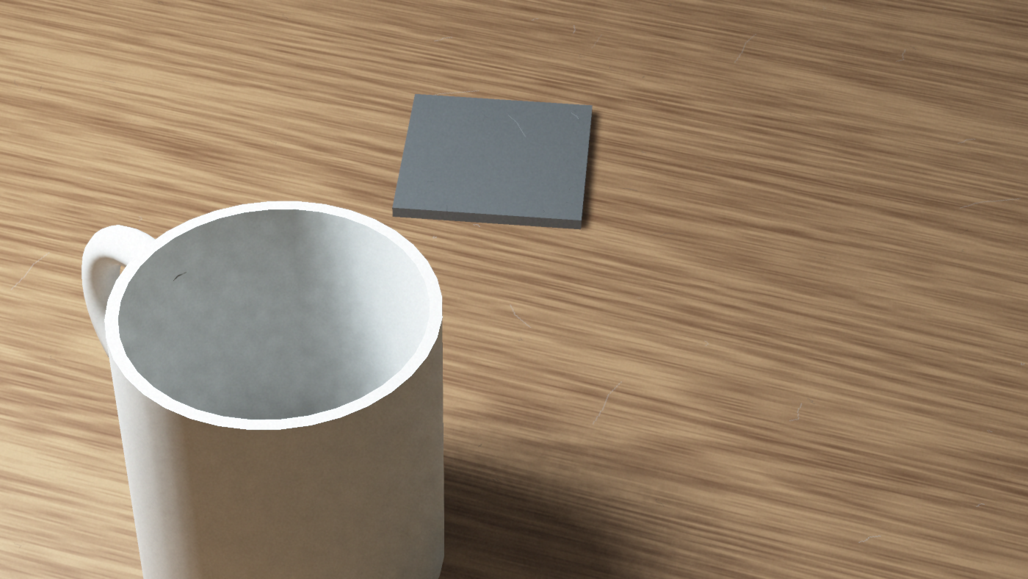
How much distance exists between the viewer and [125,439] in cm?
50.2

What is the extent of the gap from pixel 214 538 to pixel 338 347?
75 mm

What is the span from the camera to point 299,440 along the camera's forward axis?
47.1 centimetres

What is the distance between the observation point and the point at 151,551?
519mm

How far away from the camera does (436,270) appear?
0.633m

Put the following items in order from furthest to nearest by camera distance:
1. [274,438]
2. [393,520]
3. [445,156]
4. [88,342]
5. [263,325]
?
[445,156] → [88,342] → [263,325] → [393,520] → [274,438]

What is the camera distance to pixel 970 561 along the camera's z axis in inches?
21.76

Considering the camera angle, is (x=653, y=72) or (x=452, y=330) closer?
(x=452, y=330)

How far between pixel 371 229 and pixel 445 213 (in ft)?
0.430

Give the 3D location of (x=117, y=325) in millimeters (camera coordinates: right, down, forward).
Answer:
(-91, 8, 491)

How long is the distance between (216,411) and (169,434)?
0.083 metres

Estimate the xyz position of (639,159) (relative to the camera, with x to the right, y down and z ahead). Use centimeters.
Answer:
(4.0, -4.1, 67.4)

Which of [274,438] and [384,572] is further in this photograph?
[384,572]

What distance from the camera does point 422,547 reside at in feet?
1.721

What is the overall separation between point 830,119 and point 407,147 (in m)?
0.138

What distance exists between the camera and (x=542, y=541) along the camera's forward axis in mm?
555

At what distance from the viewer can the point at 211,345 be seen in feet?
1.788

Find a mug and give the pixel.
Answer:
(276,353)
